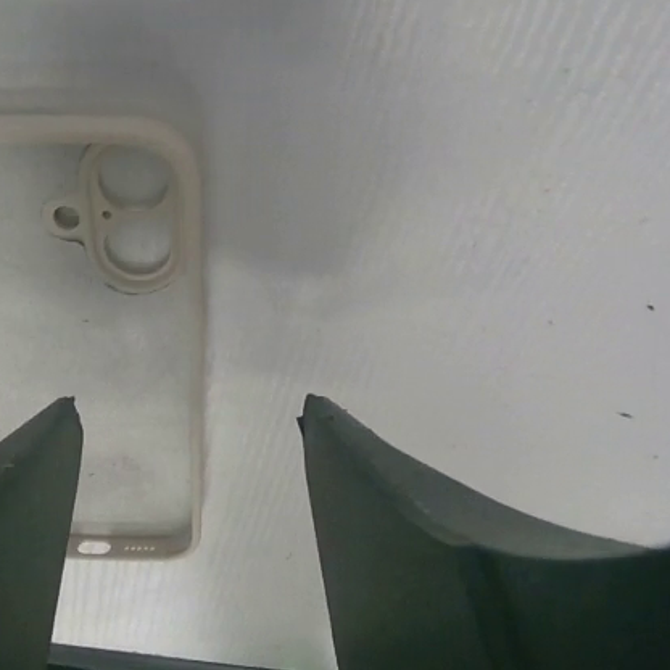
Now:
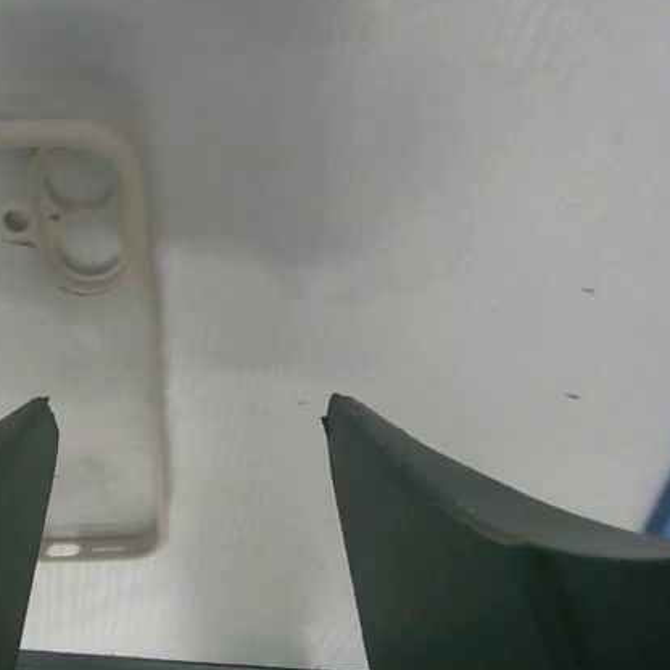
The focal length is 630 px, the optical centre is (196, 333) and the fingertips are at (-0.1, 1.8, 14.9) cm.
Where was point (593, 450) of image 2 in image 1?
[642, 470]
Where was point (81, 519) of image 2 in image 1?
[114, 517]
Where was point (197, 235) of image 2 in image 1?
[248, 238]
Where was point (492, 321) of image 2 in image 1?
[545, 334]
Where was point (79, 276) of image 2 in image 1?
[127, 275]
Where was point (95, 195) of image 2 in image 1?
[149, 194]
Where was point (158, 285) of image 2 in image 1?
[206, 287]
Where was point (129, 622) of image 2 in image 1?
[154, 620]
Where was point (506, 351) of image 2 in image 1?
[559, 366]
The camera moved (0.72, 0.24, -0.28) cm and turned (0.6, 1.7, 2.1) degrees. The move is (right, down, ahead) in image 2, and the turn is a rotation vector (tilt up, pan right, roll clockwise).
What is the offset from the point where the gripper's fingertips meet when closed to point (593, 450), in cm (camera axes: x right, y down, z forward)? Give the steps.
In image 1: (642, 470)
Lens distortion: small
With the camera's turn undone = (642, 470) rotated by (-0.6, -1.7, -2.1) degrees = (620, 458)
Parallax in x = 620 - 593 = 27 px
Pixels from centre = 620 - 196 = 424 px
Depth = (focal length * move right - pixels from centre * move ahead) / parallax = (630 * 0.72 - 424 * (-0.28)) / 27 = (453.6 - (-118.72)) / 27 = 572.32 / 27 = 21.2 cm
Right of the camera ~ 13.5 cm
Down from the camera ~ 4.0 cm
From the fingertips = (right, down, depth) - fingertips = (13.5, 4.0, 21.2) - (-0.1, 1.8, 14.9) = (13.6, 2.2, 6.3) cm
Between the fingers? no
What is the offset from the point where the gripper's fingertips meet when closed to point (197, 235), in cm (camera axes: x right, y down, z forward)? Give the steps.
In image 1: (248, 238)
Lens distortion: small
With the camera's turn undone = (248, 238) rotated by (-0.6, -1.7, -2.1) degrees = (226, 243)
Parallax in x = 226 - 197 = 29 px
Pixels from centre = 226 - 196 = 30 px
Depth = (focal length * move right - pixels from centre * move ahead) / parallax = (630 * 0.72 - 30 * (-0.28)) / 29 = (453.6 - (-8.4)) / 29 = 462 / 29 = 15.9 cm
Right of the camera = (x - centre x) * depth / focal length = (197 - 196) * 15.9 / 630 = 0.0 cm
Down from the camera = (y - centre y) * depth / focal length = (235 - 333) * 15.9 / 630 = -2.5 cm
From the fingertips = (right, down, depth) - fingertips = (0.0, -2.5, 15.9) - (-0.1, 1.8, 14.9) = (0.1, -4.3, 1.0) cm
Between the fingers? no
